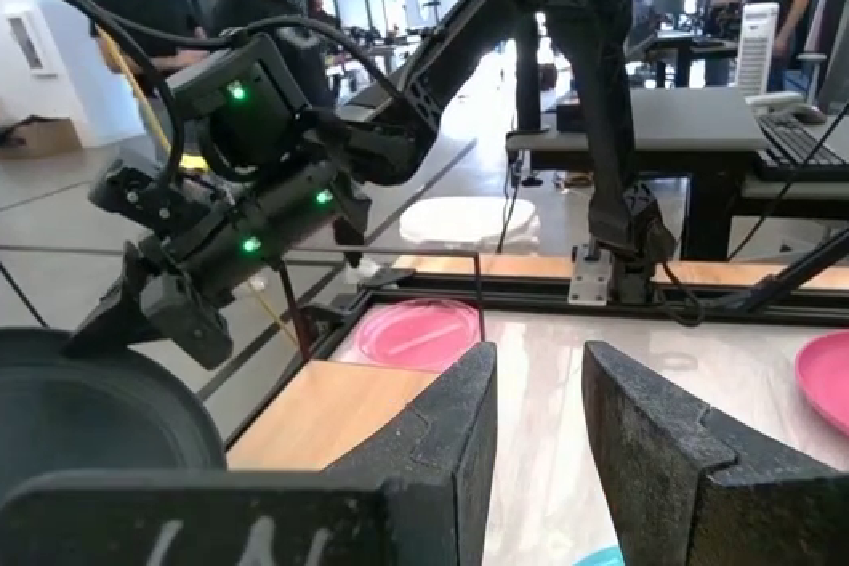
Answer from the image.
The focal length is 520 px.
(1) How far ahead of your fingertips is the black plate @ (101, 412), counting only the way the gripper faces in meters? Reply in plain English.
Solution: Projected onto the approach axis, the distance from the fingertips to the black plate @ (101, 412) comes to 0.191 m.
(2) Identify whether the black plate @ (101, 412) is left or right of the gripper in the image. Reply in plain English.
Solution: To grasp the black plate @ (101, 412), the jaws have to slide left.
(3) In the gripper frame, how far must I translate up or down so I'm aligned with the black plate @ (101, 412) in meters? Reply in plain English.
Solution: In the wrist camera image, the vertical offset of the black plate @ (101, 412) from the gripper's pointing line is 0.141 m down.
